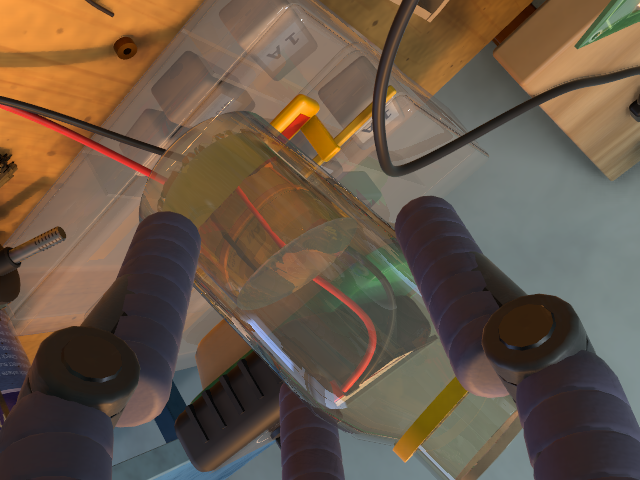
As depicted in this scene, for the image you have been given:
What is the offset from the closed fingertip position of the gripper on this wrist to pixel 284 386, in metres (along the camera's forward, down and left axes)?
(0.021, 0.020, 0.005)

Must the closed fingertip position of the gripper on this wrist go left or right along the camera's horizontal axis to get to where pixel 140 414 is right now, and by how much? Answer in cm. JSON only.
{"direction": "left", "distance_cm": 2.3}

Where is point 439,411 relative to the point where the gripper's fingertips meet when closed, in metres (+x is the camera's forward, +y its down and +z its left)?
(-0.013, 0.016, -0.027)

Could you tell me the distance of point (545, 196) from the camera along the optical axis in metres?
0.926

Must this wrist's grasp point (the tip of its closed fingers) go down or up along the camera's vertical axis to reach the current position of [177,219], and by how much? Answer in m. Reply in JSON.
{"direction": "up", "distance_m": 0.021}

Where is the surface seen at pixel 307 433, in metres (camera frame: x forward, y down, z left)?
(0.135, 0.044, 0.003)

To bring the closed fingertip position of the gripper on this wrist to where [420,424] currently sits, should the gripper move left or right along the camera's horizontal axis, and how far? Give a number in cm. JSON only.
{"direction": "right", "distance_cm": 2.3}

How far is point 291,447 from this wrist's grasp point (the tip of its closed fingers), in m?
0.030

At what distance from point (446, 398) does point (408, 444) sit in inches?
0.51

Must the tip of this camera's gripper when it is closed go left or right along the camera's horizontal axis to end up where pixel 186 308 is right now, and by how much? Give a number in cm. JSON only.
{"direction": "left", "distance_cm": 2.0}

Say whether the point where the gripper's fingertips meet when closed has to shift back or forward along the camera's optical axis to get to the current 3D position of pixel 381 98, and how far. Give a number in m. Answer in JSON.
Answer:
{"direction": "forward", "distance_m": 0.118}

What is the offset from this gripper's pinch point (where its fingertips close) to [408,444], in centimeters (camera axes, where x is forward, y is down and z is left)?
(-0.9, 2.4, -2.1)

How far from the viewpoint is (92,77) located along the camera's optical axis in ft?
0.919

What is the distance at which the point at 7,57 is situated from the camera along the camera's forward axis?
0.804 feet

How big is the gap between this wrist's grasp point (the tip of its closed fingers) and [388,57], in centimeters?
14.0

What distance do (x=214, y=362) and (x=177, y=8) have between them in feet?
0.633

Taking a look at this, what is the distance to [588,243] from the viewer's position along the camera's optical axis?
2.937 ft

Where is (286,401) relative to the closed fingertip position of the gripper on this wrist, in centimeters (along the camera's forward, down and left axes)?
(1.7, 2.2, 0.5)

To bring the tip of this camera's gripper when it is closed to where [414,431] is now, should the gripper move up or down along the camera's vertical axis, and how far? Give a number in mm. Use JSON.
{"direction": "down", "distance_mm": 21}
